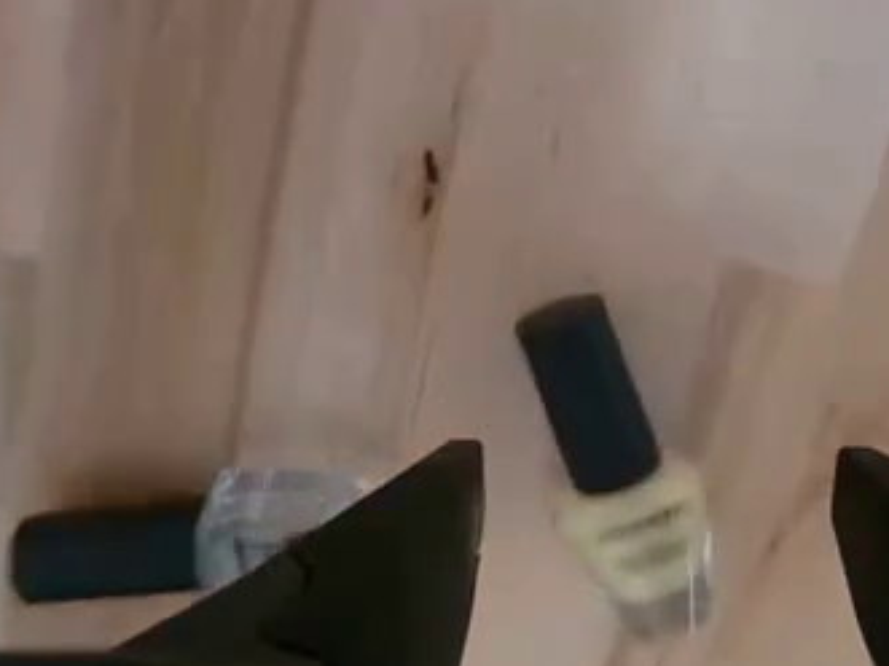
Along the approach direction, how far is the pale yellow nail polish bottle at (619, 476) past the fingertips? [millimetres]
35 millimetres.
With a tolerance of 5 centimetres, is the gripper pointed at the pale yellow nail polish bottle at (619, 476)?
Yes.
